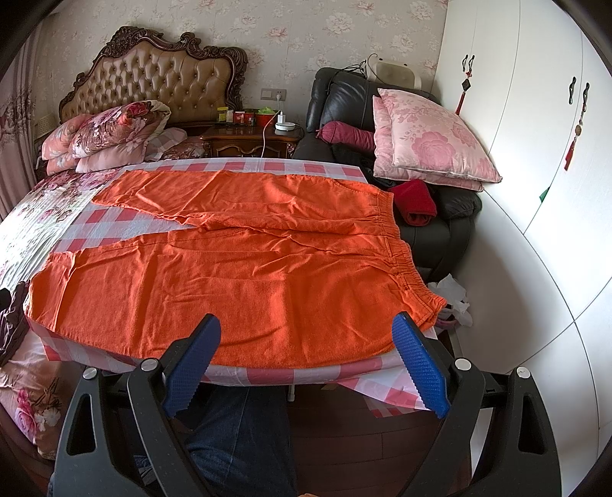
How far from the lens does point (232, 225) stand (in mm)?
360

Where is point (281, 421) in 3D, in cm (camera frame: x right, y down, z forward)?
(-4.7, 28.2, 32.7)

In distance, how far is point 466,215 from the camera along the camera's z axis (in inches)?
34.62

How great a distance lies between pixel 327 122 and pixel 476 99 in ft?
2.777

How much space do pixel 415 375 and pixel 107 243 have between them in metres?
0.487

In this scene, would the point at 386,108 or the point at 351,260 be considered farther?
the point at 386,108

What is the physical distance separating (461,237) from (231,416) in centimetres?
105.9

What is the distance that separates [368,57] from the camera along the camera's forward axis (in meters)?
1.108

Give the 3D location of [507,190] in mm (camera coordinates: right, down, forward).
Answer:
(817, -265, 696)

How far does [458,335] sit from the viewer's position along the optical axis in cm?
94.8

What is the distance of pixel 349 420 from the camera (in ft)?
2.455

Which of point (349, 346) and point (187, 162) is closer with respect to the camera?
point (349, 346)

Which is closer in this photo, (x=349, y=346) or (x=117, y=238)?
(x=349, y=346)

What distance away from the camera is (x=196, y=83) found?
3.818 ft

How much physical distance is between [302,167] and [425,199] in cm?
53.6

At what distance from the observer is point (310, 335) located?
9.72 inches

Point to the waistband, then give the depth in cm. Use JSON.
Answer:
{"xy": [402, 260], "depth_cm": 33.8}

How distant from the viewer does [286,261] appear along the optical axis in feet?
1.049
